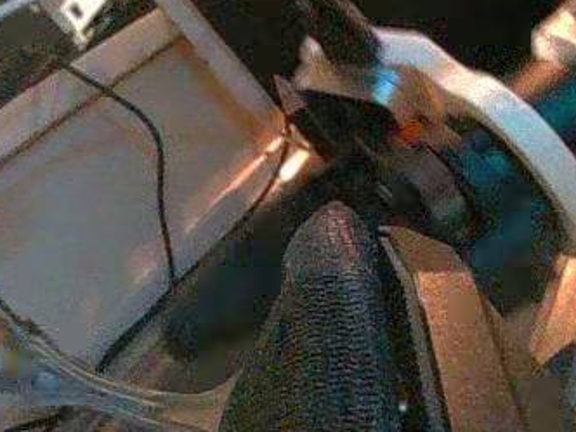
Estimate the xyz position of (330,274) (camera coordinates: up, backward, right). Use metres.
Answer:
(-0.007, -0.078, 0.005)

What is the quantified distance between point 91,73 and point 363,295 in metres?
0.639

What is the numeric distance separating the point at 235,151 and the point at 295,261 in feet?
2.317

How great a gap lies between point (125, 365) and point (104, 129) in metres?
0.227

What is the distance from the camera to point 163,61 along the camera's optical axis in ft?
2.424

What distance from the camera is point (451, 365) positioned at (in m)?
0.069

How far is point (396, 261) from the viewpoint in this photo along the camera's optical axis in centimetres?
8.4

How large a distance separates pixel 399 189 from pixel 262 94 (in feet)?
1.558

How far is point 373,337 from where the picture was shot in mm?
70

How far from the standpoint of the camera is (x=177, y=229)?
71.9cm

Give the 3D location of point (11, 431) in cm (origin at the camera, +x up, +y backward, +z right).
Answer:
(-16.4, -55.2, -21.1)

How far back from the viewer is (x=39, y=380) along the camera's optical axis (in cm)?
52.3

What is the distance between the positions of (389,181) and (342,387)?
0.141 m

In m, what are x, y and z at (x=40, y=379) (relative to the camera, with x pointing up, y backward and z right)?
(-0.119, -0.524, -0.179)

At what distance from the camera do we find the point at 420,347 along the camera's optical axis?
0.234 feet

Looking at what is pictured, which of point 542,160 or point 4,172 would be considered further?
point 4,172

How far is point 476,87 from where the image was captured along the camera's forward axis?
19.5 centimetres

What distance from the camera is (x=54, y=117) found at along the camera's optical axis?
2.101ft

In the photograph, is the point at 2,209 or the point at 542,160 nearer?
the point at 542,160
